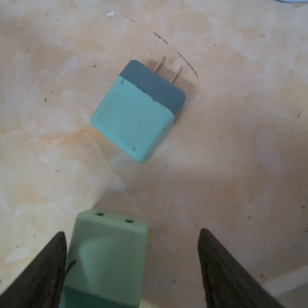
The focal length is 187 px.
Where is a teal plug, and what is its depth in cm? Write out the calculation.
Pixel: (134, 115)
Opposite edges: (114, 83), (173, 123)
Apparent size = sqrt((173 - 114)**2 + (123 - 83)**2) = 71 px
True size ~ 4.1 cm
Depth = focal length * true size / apparent size = 187 * 4.1 / 71 = 10.8 cm
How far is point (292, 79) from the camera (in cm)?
12.2
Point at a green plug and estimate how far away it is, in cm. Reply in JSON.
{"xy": [108, 257], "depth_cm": 9.4}
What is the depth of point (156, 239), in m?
0.116
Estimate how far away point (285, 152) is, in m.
0.115
